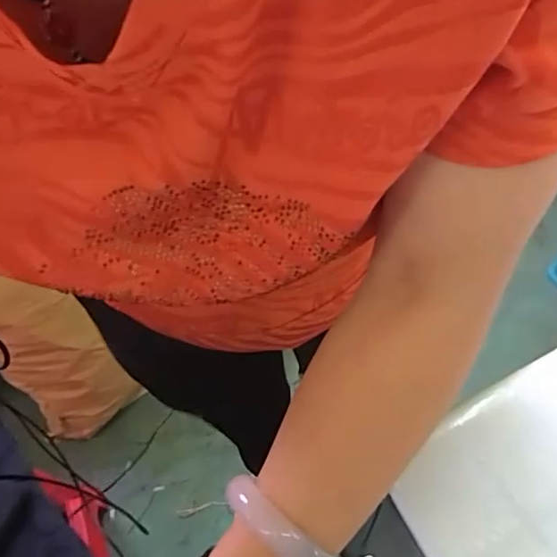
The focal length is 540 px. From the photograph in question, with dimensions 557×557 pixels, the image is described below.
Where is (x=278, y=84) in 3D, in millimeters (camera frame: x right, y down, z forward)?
(1, -69, 197)

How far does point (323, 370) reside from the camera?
265 millimetres

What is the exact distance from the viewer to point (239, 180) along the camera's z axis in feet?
0.75

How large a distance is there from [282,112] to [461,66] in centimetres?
6.8

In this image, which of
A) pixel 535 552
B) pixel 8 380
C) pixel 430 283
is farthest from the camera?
pixel 8 380

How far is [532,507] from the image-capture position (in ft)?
1.10

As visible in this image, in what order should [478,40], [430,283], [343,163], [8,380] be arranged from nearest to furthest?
[478,40]
[343,163]
[430,283]
[8,380]

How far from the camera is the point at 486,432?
0.37 meters

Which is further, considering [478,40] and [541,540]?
[541,540]

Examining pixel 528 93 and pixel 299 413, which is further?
pixel 299 413

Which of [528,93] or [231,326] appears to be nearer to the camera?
[528,93]

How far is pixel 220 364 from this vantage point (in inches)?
25.20

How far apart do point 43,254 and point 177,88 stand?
0.10 meters

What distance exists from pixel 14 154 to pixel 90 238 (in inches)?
1.71

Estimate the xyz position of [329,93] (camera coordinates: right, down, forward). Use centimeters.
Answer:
(1.9, -6.3, 18.7)

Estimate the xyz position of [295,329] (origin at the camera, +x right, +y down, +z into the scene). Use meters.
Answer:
(0.013, 0.037, 0.383)

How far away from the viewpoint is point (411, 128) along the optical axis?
0.576 ft

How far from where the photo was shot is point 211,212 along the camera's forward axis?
0.24 m

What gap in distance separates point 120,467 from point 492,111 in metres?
1.14

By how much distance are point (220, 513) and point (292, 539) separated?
89.8cm

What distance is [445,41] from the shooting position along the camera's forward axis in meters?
0.16

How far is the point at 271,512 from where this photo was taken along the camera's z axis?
25.1 centimetres

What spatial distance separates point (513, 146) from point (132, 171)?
0.14 metres
